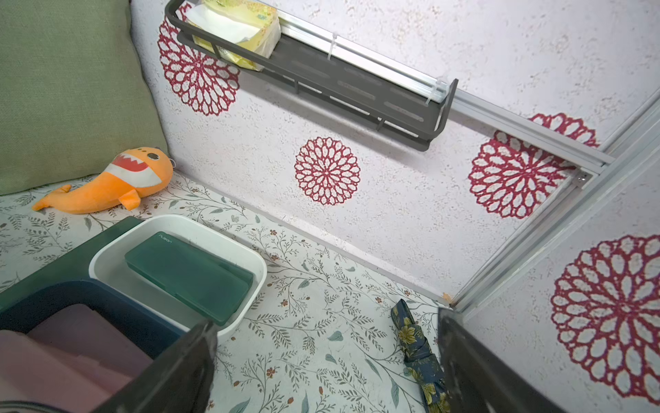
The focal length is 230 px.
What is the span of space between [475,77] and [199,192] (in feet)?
2.200

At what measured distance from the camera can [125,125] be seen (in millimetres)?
537

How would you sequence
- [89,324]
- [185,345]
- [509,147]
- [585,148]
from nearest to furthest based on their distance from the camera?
1. [185,345]
2. [89,324]
3. [585,148]
4. [509,147]

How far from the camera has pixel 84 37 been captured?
0.438 metres

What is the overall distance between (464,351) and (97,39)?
0.715 meters

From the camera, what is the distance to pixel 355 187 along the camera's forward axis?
1.887 feet

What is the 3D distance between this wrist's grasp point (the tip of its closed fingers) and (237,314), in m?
0.353

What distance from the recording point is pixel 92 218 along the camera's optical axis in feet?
1.537

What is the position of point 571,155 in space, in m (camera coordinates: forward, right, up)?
(0.387, 0.411, 0.073)

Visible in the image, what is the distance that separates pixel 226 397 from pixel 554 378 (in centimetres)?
51.5

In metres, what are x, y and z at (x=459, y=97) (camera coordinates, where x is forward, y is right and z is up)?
(0.398, 0.228, 0.169)

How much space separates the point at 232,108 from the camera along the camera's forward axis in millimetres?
565

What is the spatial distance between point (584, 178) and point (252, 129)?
0.677 metres

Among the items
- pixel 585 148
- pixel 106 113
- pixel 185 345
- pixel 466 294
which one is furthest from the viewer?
pixel 466 294

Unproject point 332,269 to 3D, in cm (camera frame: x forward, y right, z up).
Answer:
(56.6, 1.2, -15.5)

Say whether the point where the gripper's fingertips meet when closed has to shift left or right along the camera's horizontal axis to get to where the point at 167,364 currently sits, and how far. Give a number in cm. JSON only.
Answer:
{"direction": "left", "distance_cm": 4.9}

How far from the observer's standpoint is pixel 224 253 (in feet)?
1.541

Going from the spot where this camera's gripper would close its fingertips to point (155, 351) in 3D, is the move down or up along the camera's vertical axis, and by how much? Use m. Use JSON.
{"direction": "down", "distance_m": 0.153}

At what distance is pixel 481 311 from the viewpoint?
57.2cm

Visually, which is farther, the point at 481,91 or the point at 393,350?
the point at 393,350

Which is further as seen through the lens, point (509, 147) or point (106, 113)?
point (106, 113)

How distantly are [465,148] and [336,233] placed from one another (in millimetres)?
365

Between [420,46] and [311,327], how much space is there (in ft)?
1.710

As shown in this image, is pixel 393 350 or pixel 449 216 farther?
pixel 449 216

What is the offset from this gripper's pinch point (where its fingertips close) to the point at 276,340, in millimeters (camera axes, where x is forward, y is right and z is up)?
(311, -90, -178)

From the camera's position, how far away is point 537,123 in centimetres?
38.6

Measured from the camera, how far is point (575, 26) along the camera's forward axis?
1.130 feet
